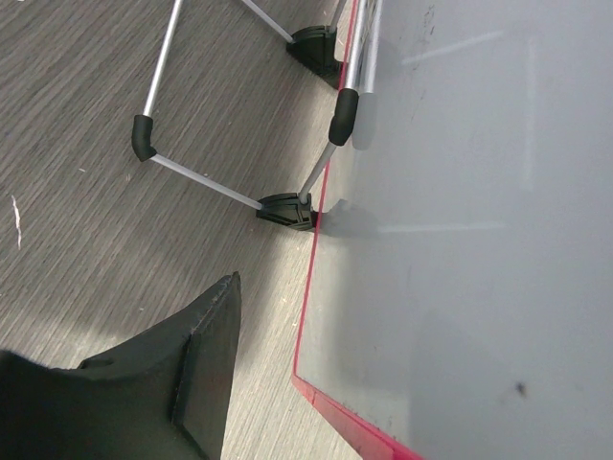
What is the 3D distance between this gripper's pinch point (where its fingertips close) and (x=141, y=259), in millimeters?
133

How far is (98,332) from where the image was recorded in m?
0.224

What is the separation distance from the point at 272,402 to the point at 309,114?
23.4 cm

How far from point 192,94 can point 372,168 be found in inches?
6.05

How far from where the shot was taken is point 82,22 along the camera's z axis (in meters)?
0.226

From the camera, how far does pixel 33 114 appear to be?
207mm

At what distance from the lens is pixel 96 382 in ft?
0.142

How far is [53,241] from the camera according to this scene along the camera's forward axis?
21.1cm

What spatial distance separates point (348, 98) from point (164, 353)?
0.578 ft

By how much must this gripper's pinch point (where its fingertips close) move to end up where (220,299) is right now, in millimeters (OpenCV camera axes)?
(-18, 0, -35)

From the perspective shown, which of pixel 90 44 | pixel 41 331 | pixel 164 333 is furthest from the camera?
pixel 90 44

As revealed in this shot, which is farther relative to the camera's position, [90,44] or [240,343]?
[240,343]

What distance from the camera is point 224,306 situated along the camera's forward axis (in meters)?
0.111

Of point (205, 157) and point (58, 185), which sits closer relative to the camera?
point (58, 185)

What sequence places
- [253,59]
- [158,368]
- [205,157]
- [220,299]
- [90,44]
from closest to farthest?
[158,368], [220,299], [90,44], [205,157], [253,59]

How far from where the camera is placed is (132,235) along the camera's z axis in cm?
24.1

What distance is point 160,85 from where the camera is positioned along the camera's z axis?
0.258m

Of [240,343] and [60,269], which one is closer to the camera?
[60,269]

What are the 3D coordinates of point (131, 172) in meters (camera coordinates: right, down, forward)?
(-0.103, -0.034, 0.242)

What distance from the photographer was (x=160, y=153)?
256 millimetres

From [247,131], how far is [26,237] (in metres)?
0.161

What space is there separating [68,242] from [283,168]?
0.167 metres

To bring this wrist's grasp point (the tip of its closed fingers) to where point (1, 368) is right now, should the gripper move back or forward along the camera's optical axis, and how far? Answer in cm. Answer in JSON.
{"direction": "back", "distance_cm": 11.6}

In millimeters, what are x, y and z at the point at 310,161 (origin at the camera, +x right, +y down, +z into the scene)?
(3, -58, 354)

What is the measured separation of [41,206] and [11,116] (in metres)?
0.046

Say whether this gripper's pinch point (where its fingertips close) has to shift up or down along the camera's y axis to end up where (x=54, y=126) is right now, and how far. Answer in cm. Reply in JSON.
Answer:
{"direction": "up", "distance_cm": 7.3}

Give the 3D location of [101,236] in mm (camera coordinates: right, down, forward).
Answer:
(-115, 3, 228)
